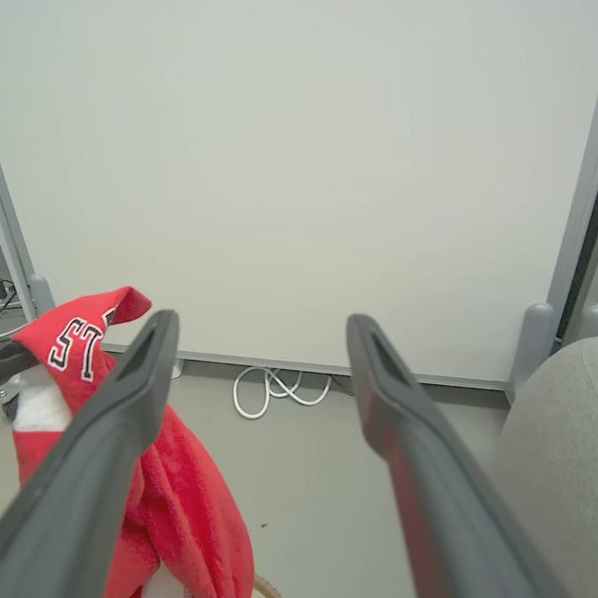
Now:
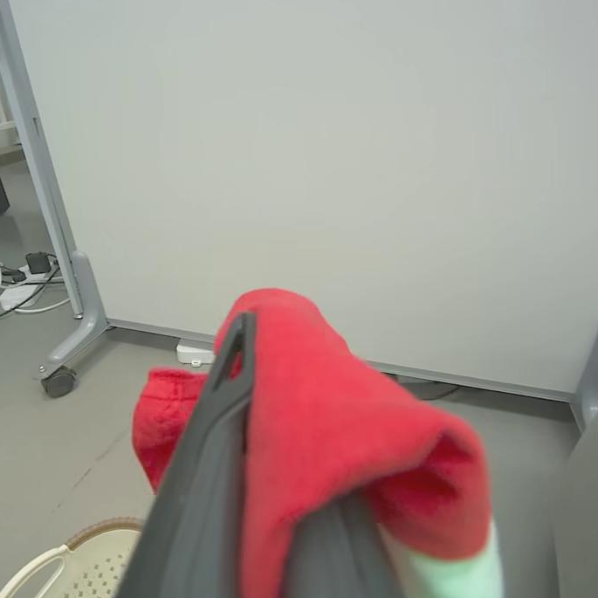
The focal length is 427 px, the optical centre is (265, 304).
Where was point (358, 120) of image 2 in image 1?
[298, 142]
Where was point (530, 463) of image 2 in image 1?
[474, 449]
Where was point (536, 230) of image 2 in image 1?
[461, 235]
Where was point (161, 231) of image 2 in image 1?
[119, 251]
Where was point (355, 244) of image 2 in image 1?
[304, 255]
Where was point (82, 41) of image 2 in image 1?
[35, 72]
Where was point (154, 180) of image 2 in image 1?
[110, 202]
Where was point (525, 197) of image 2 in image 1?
[449, 207]
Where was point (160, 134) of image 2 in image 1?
[114, 159]
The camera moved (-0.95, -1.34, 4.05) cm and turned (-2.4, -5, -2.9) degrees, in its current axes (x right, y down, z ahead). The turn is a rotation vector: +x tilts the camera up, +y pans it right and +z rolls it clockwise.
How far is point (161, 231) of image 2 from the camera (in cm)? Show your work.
Same point in image 1: (119, 251)
Lens distortion: small
Without the rotation = (119, 251) rotated by (2.4, 5, 2.9) degrees = (162, 228)
Disparity in y = 228 - 231 = -3 px, too small to triangulate
Depth ≈ 78.2 cm
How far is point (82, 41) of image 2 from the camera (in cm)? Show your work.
Same point in image 1: (35, 72)
Lens distortion: small
Without the rotation = (35, 72) rotated by (2.4, 5, 2.9) degrees = (88, 48)
Disparity in y = 48 - 41 = 7 px, too small to triangulate
Depth ≈ 65.2 cm
